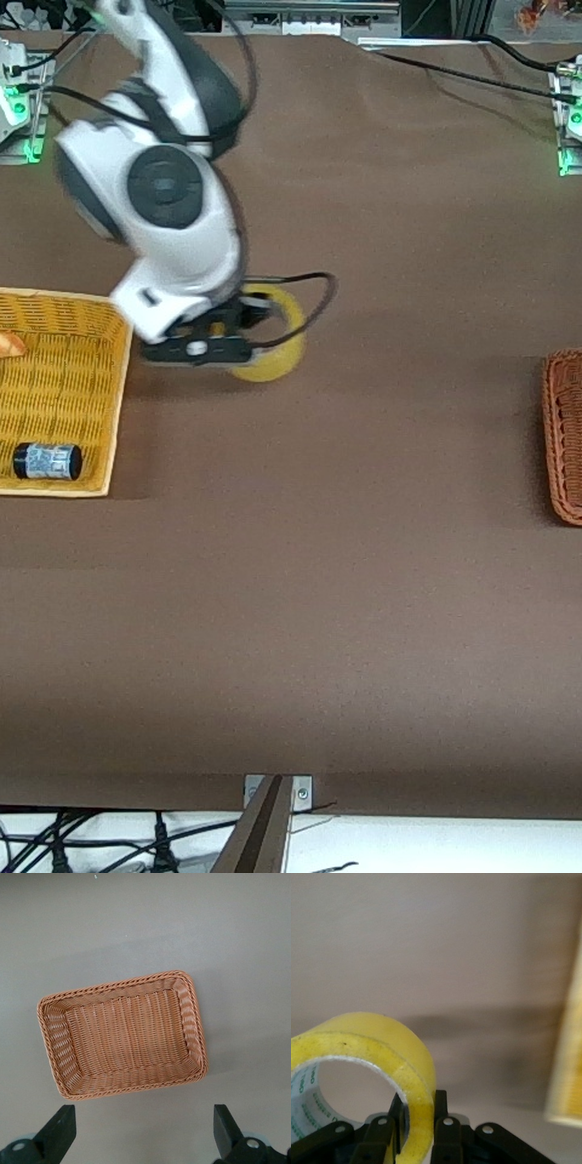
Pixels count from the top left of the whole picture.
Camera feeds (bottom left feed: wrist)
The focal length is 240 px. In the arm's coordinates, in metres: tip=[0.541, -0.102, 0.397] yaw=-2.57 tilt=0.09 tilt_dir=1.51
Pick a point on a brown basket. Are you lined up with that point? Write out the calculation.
Brown basket: at (123, 1032)
Going straight down, the gripper lands at: (164, 1020)
Offset right in the picture ≈ -0.101 m
Offset up in the picture ≈ -0.029 m
Picture right, in the arm's axes = (cos(yaw), sin(yaw)) = (cos(-2.57), sin(-2.57)) = (-0.841, -0.541)
Picture up, in the arm's axes = (-sin(yaw), cos(yaw)) = (0.541, -0.841)
Move = offset right × picture right + offset up × picture up = -0.101 × (-0.841, -0.541) + (-0.029) × (0.541, -0.841) = (0.069, 0.079) m
New position = tip + move = (0.541, -0.102) + (0.069, 0.079) = (0.610, -0.023) m
Length of the move = √(0.069² + 0.079²) = 0.105 m
Lined up (within 0.02 m)? 0.105 ≥ 0.02, so no
